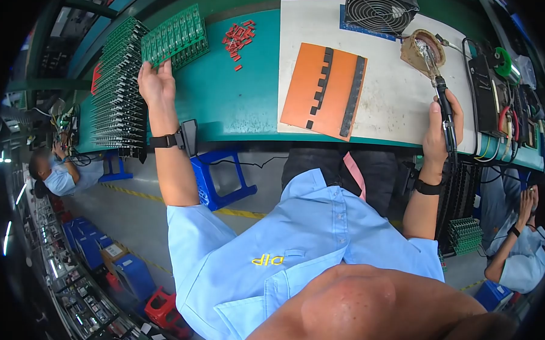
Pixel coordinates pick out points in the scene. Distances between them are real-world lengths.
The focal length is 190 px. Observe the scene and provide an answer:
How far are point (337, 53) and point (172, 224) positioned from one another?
1.473ft

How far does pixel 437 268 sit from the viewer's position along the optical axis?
0.667 feet

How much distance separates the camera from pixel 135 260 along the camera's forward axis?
5.142ft

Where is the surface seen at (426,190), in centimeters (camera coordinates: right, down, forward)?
(30.9, 4.0, 27.8)

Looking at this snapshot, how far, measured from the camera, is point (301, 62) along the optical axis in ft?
1.017

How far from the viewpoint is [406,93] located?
263mm

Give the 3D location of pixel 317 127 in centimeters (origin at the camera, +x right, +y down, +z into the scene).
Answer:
(8.2, -7.8, 32.4)

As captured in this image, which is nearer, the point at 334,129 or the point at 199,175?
the point at 334,129

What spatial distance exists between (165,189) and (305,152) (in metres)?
0.393

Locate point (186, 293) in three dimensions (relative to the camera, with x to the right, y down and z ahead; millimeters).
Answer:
(-118, 167, 191)

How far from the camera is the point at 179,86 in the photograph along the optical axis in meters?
0.394

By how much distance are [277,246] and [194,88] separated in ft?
1.264

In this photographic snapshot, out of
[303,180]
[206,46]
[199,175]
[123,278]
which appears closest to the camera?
[206,46]

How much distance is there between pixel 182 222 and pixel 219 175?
1.056 m

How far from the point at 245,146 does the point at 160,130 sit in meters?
0.845

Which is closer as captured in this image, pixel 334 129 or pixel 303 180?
pixel 334 129

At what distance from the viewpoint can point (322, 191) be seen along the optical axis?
48.1cm

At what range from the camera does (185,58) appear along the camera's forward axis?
36.4 centimetres

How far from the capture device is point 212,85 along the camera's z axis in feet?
1.210

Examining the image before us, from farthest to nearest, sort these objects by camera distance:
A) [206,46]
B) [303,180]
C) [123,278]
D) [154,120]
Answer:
[123,278] > [303,180] > [206,46] > [154,120]

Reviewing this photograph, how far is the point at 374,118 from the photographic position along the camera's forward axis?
295 millimetres

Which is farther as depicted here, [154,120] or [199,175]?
[199,175]

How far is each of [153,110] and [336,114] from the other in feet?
1.134
